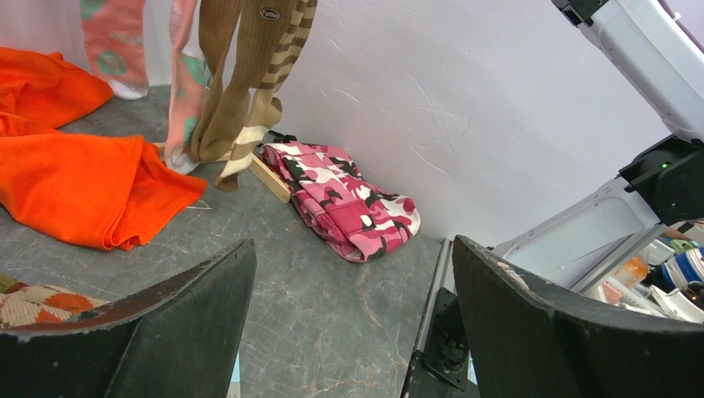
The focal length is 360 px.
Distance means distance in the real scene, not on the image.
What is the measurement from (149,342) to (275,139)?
747mm

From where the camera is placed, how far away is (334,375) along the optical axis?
0.425m

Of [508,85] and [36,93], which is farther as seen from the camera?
[508,85]

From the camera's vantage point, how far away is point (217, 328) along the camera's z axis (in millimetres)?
106

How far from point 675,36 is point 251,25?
43.3 centimetres

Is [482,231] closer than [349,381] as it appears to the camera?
No

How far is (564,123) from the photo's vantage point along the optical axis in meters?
0.699

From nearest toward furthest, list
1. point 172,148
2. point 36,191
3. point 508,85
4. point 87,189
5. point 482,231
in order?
point 36,191, point 87,189, point 172,148, point 508,85, point 482,231

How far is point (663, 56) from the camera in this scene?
359 mm

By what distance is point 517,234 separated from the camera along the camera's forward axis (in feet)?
2.639

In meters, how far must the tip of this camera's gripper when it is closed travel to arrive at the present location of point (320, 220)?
0.463

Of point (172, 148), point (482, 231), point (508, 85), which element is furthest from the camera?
point (482, 231)

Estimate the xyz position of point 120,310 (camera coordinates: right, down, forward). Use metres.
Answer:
(-0.051, 0.024, 0.077)

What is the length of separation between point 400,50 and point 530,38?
0.248 m

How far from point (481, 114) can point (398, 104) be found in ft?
0.573

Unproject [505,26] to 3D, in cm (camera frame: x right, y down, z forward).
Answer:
(28.0, -32.9, 67.5)

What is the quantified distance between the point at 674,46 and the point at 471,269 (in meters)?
0.401

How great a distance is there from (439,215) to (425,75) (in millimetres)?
317

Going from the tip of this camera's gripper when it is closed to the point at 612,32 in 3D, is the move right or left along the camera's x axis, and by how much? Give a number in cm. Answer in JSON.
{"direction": "right", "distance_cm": 26.4}

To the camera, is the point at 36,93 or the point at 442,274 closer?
the point at 36,93

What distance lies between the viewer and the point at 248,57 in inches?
16.30

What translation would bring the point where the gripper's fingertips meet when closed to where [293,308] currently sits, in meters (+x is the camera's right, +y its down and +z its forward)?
(-0.083, 0.125, 0.327)

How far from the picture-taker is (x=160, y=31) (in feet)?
2.383

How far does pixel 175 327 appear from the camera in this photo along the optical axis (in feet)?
0.269

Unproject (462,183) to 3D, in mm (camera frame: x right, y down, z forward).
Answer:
(235, -37, 803)

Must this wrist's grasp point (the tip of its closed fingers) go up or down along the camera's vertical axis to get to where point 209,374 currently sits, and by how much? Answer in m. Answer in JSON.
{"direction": "down", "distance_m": 0.031}

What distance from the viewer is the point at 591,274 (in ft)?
1.542
